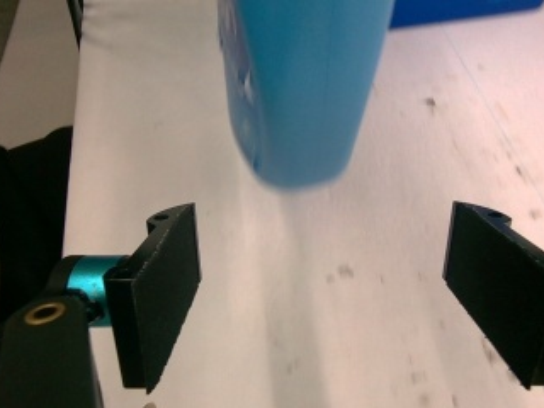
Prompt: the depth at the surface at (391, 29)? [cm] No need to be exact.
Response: 30 cm.

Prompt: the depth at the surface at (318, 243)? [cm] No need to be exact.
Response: 22 cm.

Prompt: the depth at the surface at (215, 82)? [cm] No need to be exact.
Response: 28 cm.

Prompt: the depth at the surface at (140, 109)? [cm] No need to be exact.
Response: 27 cm.

